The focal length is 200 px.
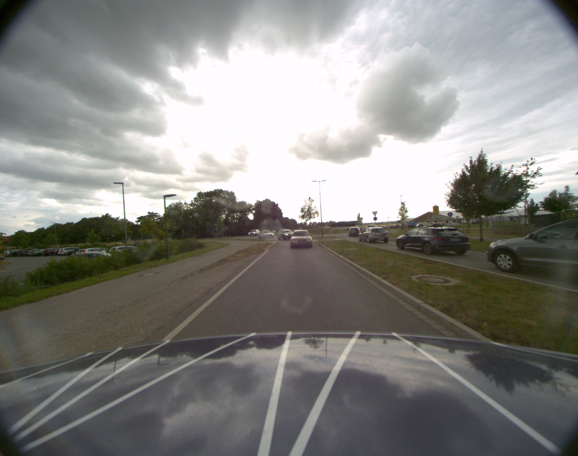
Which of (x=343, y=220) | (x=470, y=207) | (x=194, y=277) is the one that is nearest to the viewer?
(x=194, y=277)

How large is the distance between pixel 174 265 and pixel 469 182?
2195 cm

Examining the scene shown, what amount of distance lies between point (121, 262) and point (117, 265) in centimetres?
256

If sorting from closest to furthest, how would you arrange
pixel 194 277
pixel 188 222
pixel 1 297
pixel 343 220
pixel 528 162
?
pixel 194 277
pixel 1 297
pixel 528 162
pixel 343 220
pixel 188 222

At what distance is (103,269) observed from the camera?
39.7 ft

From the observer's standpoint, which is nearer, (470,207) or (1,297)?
(1,297)

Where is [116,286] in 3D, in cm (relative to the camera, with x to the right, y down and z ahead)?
(-634, 205, 741)

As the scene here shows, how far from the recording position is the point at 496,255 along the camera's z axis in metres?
6.35

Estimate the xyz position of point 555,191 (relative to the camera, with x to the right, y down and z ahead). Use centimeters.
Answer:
(4958, -726, 3798)

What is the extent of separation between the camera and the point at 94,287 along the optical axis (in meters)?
7.42

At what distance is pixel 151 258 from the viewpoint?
1558 centimetres

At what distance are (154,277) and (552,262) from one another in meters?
12.9

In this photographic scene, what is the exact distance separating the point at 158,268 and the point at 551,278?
14.8 m

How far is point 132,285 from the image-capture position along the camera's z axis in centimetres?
744

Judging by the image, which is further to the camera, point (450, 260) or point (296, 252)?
point (296, 252)

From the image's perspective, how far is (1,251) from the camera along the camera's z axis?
8523 millimetres

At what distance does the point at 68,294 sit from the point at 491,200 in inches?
905

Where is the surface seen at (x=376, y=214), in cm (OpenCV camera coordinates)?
(1233, -228, 2902)

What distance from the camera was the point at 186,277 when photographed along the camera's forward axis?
26.0 ft

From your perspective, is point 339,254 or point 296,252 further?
point 296,252

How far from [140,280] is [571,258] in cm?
1299

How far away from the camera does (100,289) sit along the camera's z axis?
7070mm

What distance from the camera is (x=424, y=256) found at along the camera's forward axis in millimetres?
10525
